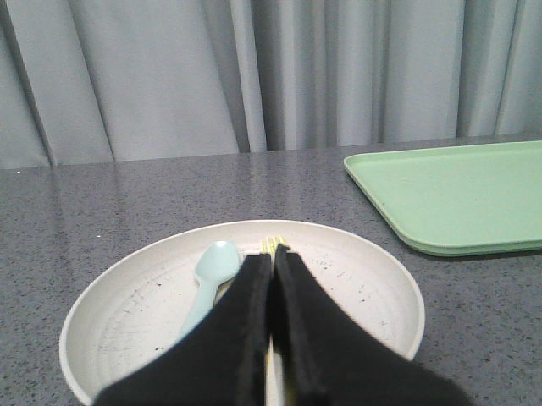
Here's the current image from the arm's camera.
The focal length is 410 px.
**Depth reading at the spot at column 32, row 317?**
around 0.281 metres

**Next, the distance between the spot at column 191, row 148 and the cream speckled plate seen at column 372, row 287.**
around 0.440 metres

**the cream speckled plate seen at column 372, row 287 further from lens than the spot at column 59, row 83**
no

**From this vantage point, how far off is the pale blue spoon seen at column 213, row 266?**
around 0.306 metres

**How far back from the lens is the spot at column 200, row 245?**
around 0.329 metres

**Depth order question: does the spot at column 471, row 169 come after the spot at column 456, row 109 going away from the camera?**
no

**Let me know the depth of the spot at column 191, row 148.**
around 0.651 metres

